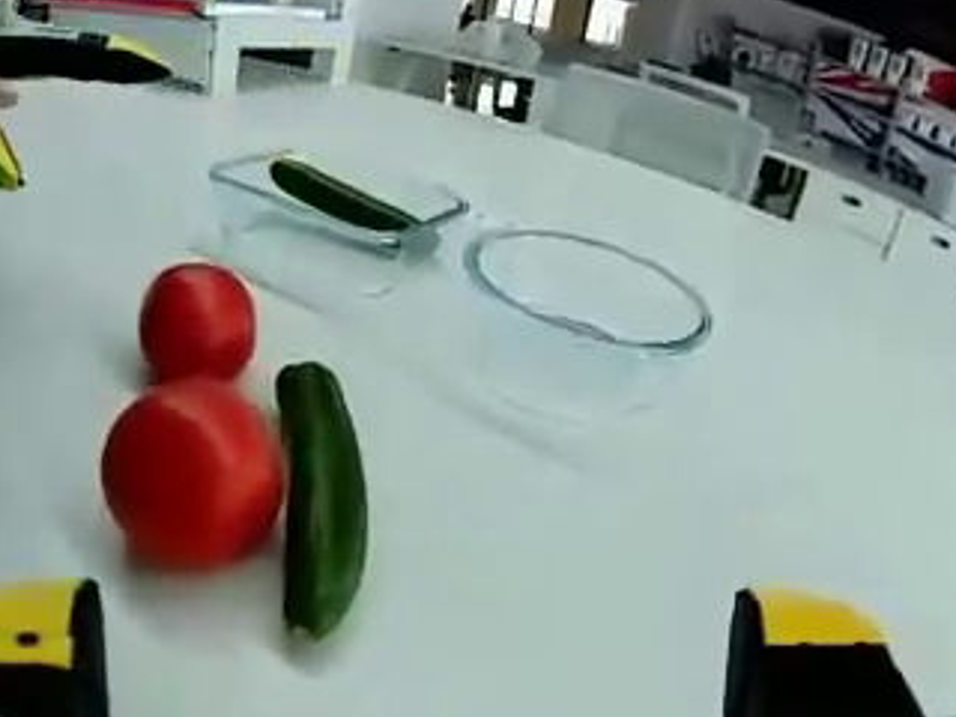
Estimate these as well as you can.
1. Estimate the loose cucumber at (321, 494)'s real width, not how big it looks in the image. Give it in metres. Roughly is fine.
approx. 0.03 meters
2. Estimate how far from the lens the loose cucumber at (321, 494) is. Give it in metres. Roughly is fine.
approx. 0.25 meters
